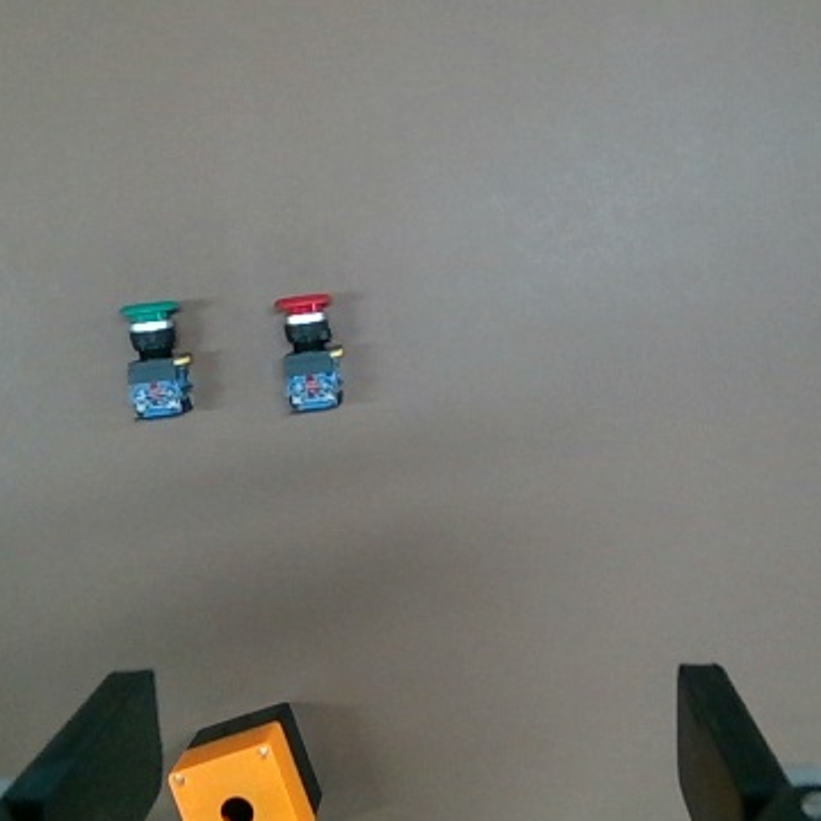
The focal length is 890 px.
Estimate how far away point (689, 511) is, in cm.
62.8
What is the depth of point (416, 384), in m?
0.62
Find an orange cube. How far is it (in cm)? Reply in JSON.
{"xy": [245, 792], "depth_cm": 57.4}
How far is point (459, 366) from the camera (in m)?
0.62
